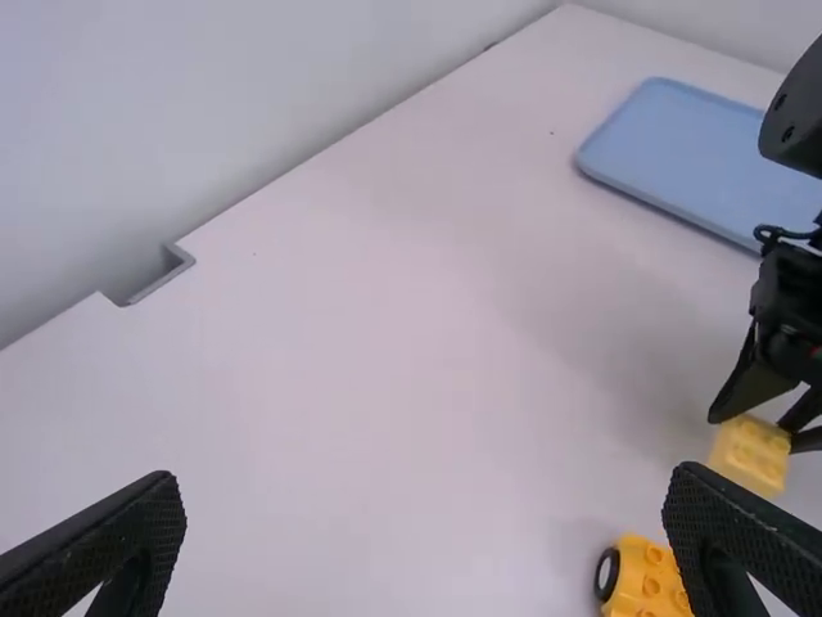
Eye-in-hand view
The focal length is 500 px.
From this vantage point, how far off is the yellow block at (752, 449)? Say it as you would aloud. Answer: two hundred eighty-seven millimetres
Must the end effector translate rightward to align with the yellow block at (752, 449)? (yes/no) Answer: yes
